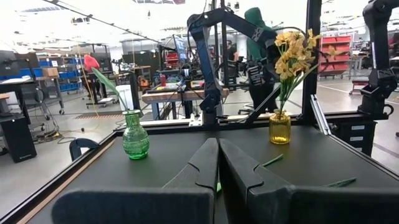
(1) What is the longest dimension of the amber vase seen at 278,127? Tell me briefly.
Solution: My estimate is 10.1 centimetres.
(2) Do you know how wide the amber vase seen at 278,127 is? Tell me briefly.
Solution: Roughly 5.7 centimetres.
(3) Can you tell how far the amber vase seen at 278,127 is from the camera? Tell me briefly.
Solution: Looks like 59.0 centimetres.
